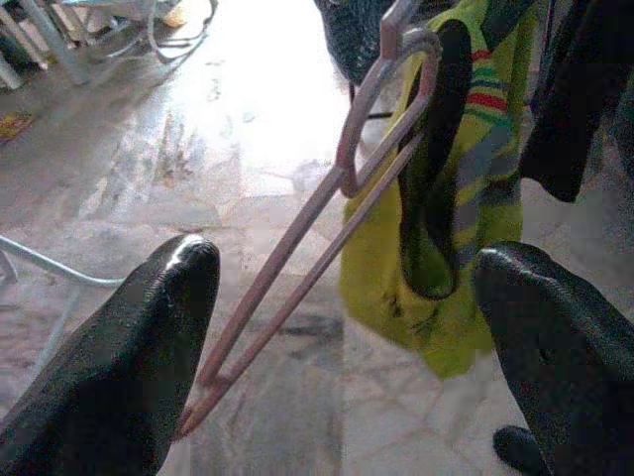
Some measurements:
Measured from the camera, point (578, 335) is 2.6 inches away.
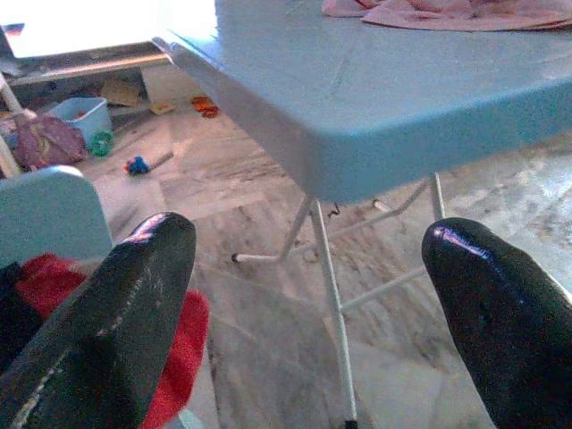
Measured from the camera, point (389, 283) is 33.2 inches away.
